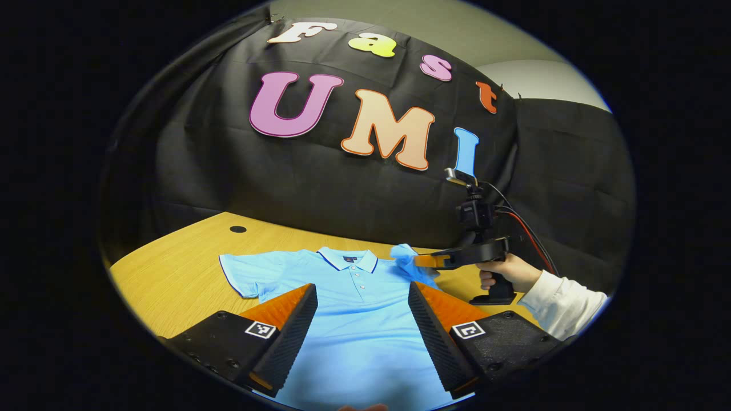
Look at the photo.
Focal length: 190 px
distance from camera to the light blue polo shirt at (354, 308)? around 0.25 m
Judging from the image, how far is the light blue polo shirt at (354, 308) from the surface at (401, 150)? around 0.57 m
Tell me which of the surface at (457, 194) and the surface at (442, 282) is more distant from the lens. the surface at (457, 194)
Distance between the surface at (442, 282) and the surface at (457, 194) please around 0.44 m
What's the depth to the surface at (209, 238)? around 0.33 m
